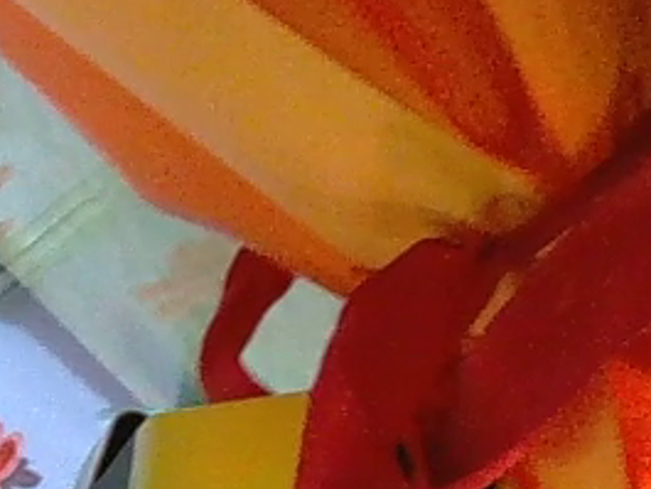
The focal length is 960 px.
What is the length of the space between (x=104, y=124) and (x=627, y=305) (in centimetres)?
9.6

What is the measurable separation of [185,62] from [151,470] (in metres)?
0.053

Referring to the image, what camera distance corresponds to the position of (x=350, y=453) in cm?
10.1

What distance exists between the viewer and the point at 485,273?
0.125 meters

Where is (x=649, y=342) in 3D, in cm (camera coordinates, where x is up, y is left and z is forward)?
(-1.2, -3.8, 11.4)

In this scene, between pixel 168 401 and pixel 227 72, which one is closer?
pixel 227 72

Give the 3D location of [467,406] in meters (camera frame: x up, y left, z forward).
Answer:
(-0.020, -0.017, 0.116)

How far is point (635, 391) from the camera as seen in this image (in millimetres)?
116

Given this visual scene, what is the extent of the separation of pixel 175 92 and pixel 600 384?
6.7 centimetres

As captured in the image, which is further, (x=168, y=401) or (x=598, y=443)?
(x=168, y=401)

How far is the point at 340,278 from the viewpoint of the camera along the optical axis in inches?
5.78

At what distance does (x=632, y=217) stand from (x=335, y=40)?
1.56 inches

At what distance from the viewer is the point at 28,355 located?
0.815 meters

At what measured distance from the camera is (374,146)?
0.398 ft

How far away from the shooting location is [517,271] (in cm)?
12.4

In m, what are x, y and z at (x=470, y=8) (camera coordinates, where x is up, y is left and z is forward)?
(0.027, -0.016, 0.112)

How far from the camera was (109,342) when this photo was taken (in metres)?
0.653

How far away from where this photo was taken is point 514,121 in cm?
12.1

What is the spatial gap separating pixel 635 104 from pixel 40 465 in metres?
0.733

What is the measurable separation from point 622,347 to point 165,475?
0.059 meters

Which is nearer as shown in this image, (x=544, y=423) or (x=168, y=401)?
(x=544, y=423)
